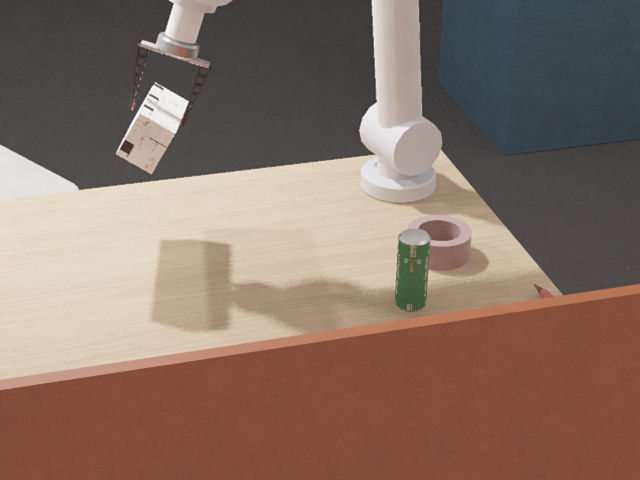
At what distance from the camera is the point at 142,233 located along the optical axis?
9.627 feet

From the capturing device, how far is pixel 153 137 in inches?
104.93

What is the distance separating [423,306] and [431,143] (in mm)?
420

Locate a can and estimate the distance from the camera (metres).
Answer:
(412,269), 2.684 metres

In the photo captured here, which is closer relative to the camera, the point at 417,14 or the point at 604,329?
the point at 604,329

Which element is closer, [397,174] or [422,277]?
[422,277]

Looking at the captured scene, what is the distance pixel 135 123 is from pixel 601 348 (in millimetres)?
935

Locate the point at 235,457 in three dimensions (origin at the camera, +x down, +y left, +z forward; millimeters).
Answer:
(262, 102, 1980)

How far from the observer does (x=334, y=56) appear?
18.428 ft

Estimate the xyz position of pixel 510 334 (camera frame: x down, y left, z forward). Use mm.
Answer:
(116, -234, 2018)

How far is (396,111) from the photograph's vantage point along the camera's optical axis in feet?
9.813

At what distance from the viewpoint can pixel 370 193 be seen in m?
3.072

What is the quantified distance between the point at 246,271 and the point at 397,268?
0.928 feet

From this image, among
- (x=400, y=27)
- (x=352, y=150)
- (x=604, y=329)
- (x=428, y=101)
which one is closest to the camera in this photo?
(x=604, y=329)

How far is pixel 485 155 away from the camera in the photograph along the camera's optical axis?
4.988 meters

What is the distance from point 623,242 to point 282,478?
269.0cm

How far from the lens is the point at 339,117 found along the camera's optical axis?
5.194m

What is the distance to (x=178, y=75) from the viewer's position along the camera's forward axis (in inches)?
214.33
